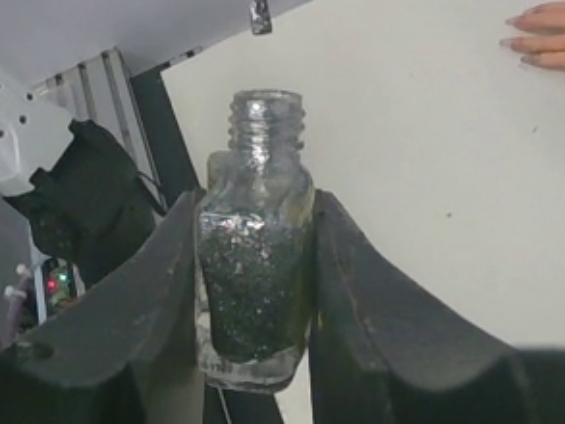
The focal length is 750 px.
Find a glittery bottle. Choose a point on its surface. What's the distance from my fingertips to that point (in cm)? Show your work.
Where the fingertips would meet: pixel (259, 209), depth ≈ 14.9 cm
Glittery bottle: pixel (253, 218), depth ≈ 11.0 cm
Ahead = object depth − fingertip depth = 11.0 − 14.9 = -3.9 cm
Right of the fingertips ≈ 0.0 cm
Down from the fingertips ≈ -0.3 cm
Total distance = √(ahead² + right² + down²) = √((-3.9)² + 0.0² + (-0.3)²) = 3.9 cm
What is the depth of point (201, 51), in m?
0.86
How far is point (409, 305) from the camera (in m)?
0.09
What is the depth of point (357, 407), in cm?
6.8
